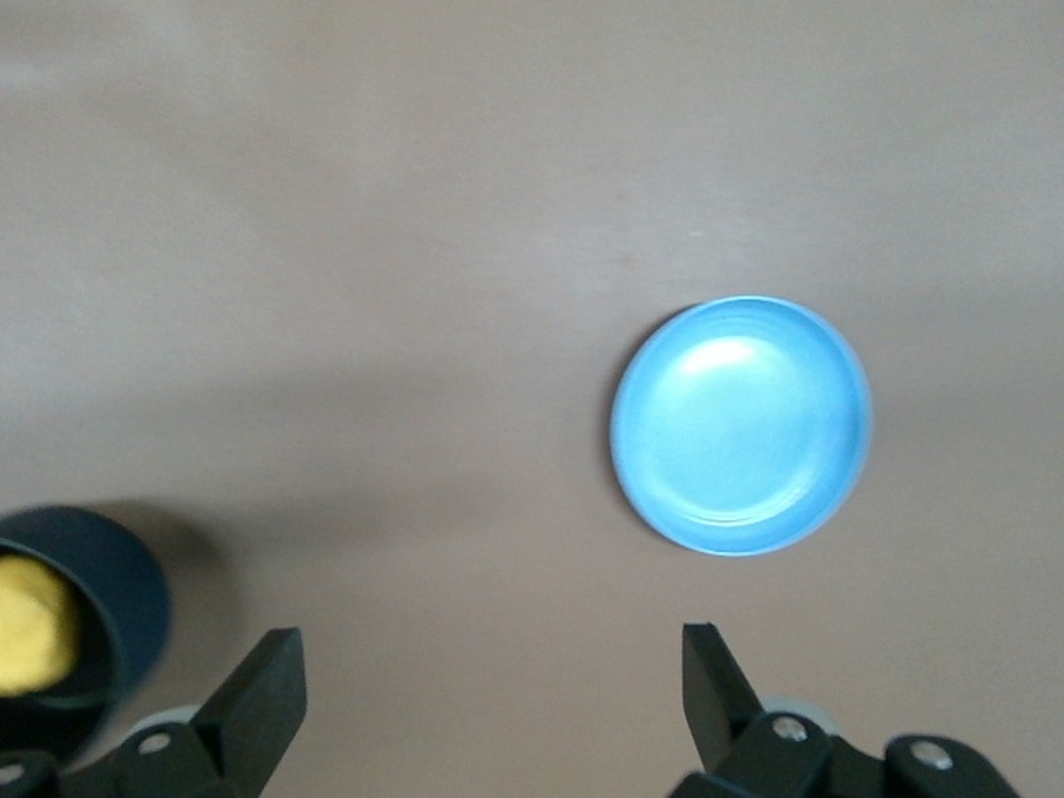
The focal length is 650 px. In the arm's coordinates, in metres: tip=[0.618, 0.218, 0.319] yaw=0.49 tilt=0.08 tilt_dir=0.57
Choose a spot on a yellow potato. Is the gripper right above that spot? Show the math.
Yellow potato: at (39, 607)
Going straight down, the gripper lands at: (482, 435)
Error right in the picture: about -0.294 m
Error up in the picture: about -0.101 m
Picture right, in the arm's axes = (cos(yaw), sin(yaw)) = (cos(0.49), sin(0.49)) = (0.882, 0.471)
Picture up, in the arm's axes = (-sin(yaw), cos(yaw)) = (-0.471, 0.882)
Move = error right * picture right + error up * picture up = -0.294 * (0.882, 0.471) + (-0.101) * (-0.471, 0.882) = (-0.212, -0.228) m
New position = tip + move = (0.618, 0.218) + (-0.212, -0.228) = (0.406, -0.010) m
Distance to move = sqrt((-0.212)^2 + (-0.228)^2) = 0.311 m
Lined up (within 0.02 m)? 0.311 >= 0.02, so no
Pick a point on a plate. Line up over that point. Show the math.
Plate: at (740, 423)
Going straight down, the gripper lands at: (482, 435)
Error right in the picture: about 0.197 m
Error up in the picture: about 0.005 m
Picture right, in the arm's axes = (cos(yaw), sin(yaw)) = (cos(0.49), sin(0.49)) = (0.882, 0.471)
Picture up, in the arm's axes = (-sin(yaw), cos(yaw)) = (-0.471, 0.882)
Move = error right * picture right + error up * picture up = 0.197 * (0.882, 0.471) + 0.005 * (-0.471, 0.882) = (0.171, 0.097) m
New position = tip + move = (0.618, 0.218) + (0.171, 0.097) = (0.789, 0.315) m
Distance to move = sqrt(0.171^2 + 0.097^2) = 0.197 m
Already lined up (within 0.02 m)? 0.197 >= 0.02, so no
